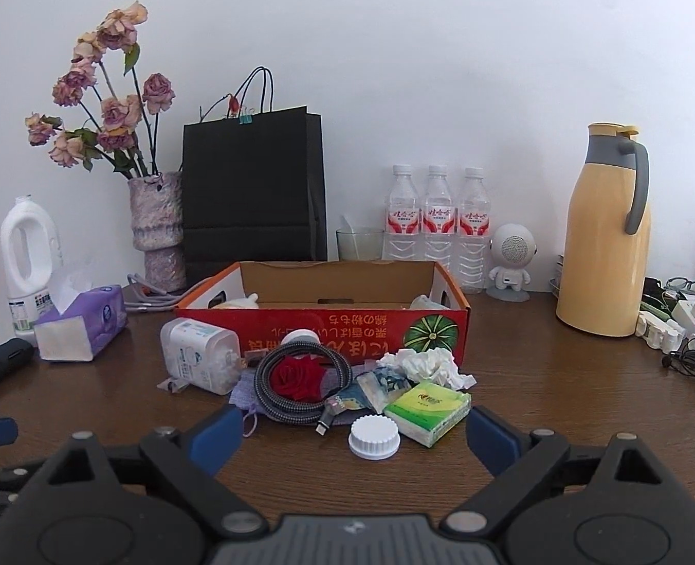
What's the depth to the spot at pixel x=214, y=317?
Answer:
0.401 m.
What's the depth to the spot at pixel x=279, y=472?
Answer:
0.253 m.
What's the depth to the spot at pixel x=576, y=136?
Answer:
0.591 m.
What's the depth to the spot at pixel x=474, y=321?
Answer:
0.536 m.
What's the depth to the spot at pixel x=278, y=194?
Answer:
0.610 m.
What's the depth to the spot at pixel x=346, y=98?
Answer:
0.653 m.
